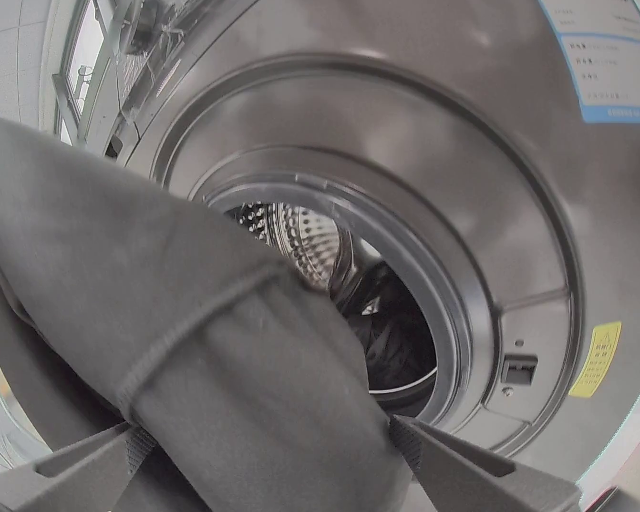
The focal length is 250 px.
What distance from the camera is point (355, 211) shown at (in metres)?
0.15

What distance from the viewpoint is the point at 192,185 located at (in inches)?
8.25

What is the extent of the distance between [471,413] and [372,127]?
204mm

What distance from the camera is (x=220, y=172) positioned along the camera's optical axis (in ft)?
0.62

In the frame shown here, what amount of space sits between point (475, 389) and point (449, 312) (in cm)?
6.7

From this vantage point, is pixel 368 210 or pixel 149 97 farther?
pixel 149 97

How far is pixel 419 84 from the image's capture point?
10.0 cm

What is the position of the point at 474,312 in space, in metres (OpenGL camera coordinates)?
(0.092, -0.030, -0.136)

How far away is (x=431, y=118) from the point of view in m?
0.11

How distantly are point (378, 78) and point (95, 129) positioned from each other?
380 mm

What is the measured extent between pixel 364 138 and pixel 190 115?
137 mm

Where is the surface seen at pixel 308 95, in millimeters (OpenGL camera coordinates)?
(-3, 88, -127)

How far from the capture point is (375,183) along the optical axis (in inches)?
5.44

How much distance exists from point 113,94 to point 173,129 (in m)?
0.12

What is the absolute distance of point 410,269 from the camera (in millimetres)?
144

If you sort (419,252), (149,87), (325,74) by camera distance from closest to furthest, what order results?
1. (325,74)
2. (419,252)
3. (149,87)

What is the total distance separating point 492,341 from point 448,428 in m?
0.10

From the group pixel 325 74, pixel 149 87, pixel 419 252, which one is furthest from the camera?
pixel 149 87

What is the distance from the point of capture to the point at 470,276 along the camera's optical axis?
0.13 metres

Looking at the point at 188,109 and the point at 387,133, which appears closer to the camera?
the point at 387,133

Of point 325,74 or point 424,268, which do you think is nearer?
point 325,74

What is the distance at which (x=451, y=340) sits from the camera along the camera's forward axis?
0.15 m

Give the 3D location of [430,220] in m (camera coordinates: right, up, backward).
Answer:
(0.060, 0.020, -0.132)
